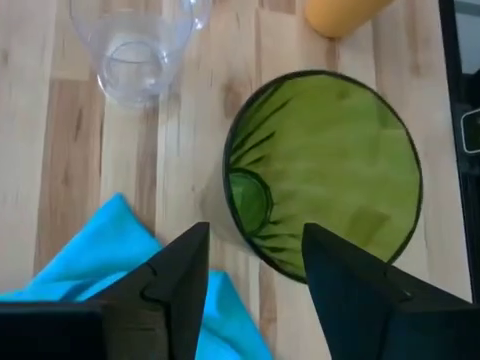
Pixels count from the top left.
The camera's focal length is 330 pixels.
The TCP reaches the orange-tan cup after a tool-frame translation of 0.087 m right, 0.099 m up and 0.244 m forward.
